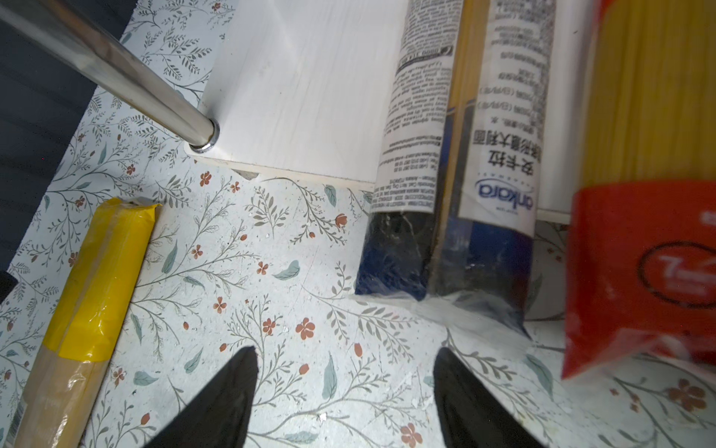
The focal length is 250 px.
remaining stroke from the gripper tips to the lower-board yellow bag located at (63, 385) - 8.7 cm.
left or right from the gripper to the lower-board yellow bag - Left.
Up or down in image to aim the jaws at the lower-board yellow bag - Down.
